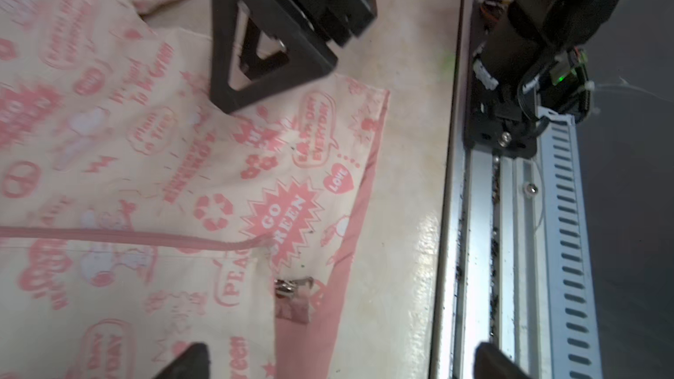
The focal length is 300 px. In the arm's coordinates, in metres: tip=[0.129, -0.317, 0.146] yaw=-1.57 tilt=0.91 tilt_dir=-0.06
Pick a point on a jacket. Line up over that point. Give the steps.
Jacket: pixel (94, 135)
Spot straight below the gripper: (323, 348)
Error right in the image ≈ -0.198 m
Error up in the image ≈ 0.151 m
Image right, in the arm's axes = (cos(yaw), sin(yaw)) = (cos(-1.57), sin(-1.57)) = (0.001, -1.000)
Image up, in the arm's axes = (-sin(yaw), cos(yaw)) = (1.000, 0.001)
Move = error right · image right + error up · image up = -0.198 · (0.001, -1.000) + 0.151 · (1.000, 0.001) = (0.151, 0.198) m
Target = tip + move = (0.129, -0.317) + (0.151, 0.198) = (0.280, -0.119) m
Length of the move = √(0.151² + 0.198²) = 0.249 m
Lined up already (within 0.02 m)? 0.249 ≥ 0.02, so no
